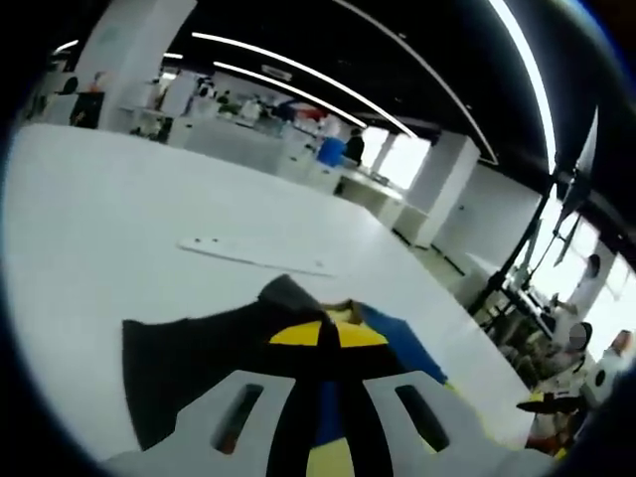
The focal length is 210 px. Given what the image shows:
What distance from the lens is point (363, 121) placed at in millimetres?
5709

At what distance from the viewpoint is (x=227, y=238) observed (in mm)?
345

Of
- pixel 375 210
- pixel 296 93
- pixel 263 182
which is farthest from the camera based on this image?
pixel 296 93

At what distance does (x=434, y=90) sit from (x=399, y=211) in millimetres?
2195

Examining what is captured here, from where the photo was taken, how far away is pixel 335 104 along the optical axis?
17.131ft

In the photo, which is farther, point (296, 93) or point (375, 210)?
point (296, 93)

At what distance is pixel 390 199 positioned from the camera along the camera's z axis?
279.0cm

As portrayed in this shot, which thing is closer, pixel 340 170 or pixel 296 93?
pixel 340 170

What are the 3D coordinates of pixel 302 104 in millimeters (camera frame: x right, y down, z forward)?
(-693, -3694, 5139)

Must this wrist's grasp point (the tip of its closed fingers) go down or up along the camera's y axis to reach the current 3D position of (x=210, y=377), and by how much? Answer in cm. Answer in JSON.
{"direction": "down", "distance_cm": 8.3}

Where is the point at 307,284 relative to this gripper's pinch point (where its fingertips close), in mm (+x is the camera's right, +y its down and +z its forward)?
(-30, 32, 221)

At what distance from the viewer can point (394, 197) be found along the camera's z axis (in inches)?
110.26

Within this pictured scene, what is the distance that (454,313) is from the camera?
18.72 inches

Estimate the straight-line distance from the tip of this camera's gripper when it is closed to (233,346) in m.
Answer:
0.131

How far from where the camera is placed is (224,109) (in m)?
4.247

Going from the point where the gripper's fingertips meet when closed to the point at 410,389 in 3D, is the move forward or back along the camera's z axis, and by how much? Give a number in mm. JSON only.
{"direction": "back", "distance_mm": 70}

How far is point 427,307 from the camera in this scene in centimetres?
44.7

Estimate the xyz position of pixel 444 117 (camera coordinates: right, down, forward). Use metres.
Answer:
(2.316, -2.315, 3.213)

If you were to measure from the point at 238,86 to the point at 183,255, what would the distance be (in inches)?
239.88

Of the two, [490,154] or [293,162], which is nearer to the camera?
[293,162]

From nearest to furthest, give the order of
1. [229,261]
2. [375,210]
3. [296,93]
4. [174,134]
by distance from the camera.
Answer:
[229,261] < [174,134] < [375,210] < [296,93]

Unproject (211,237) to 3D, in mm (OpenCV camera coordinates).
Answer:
(-200, 3, 326)

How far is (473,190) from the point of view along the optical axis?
377.8 centimetres

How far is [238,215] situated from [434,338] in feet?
1.618

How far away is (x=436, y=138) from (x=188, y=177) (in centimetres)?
504.0

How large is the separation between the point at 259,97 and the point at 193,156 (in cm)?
547.7

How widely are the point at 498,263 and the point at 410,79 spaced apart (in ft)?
12.179
